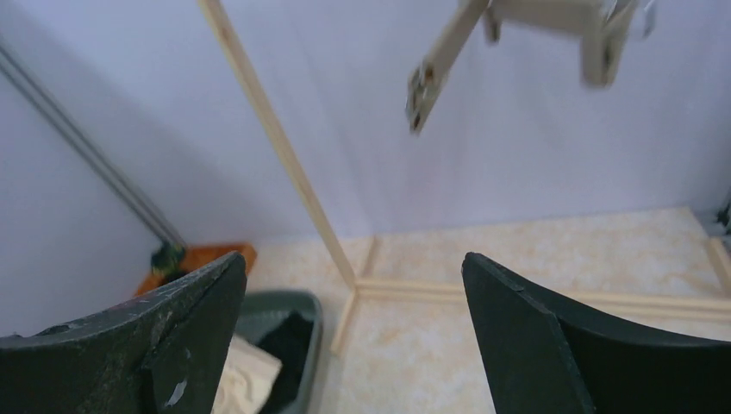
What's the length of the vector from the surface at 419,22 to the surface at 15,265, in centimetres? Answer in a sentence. In the real scene, the surface at 419,22 and the surface at 15,265 are separated by 81.8 cm, point to point.
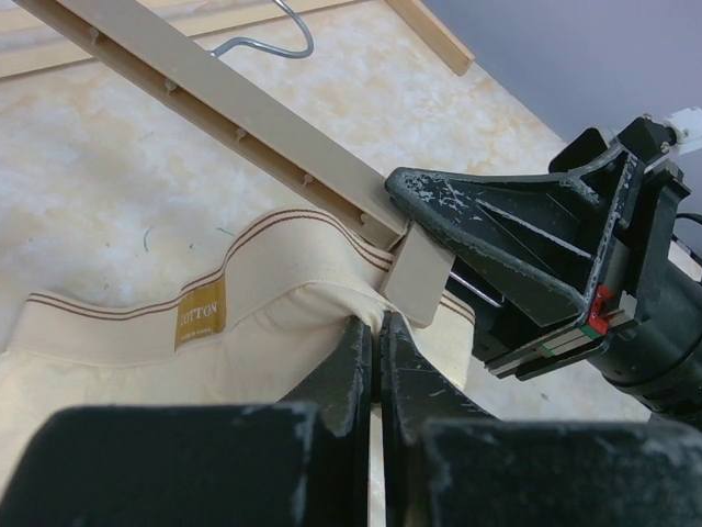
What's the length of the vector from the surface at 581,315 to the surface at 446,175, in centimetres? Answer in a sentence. In the real scene, the surface at 581,315 and the surface at 446,175 are separated by 6.8 cm, point to point.
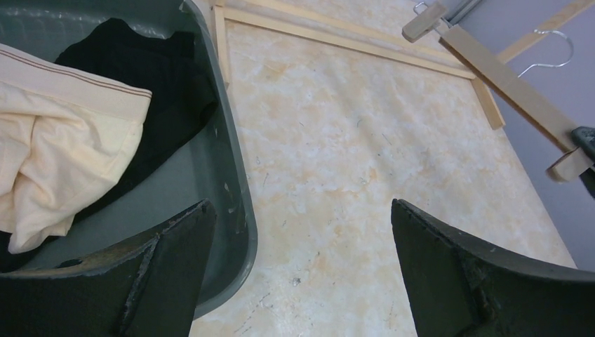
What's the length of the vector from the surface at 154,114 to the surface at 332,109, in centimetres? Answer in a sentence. In the real scene, the surface at 154,114 and the surface at 332,109 are separated by 25.1 cm, point to point.
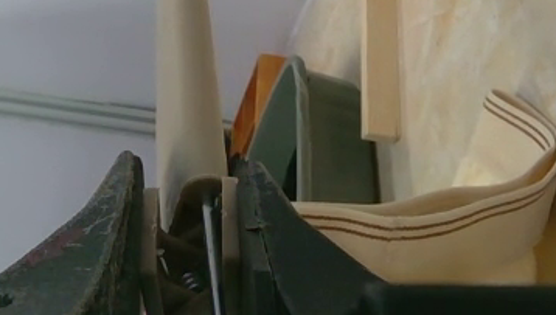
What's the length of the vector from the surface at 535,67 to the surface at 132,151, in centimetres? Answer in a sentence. In the real scene, the surface at 535,67 and the surface at 132,151 are separated by 77.0 cm, point to point.
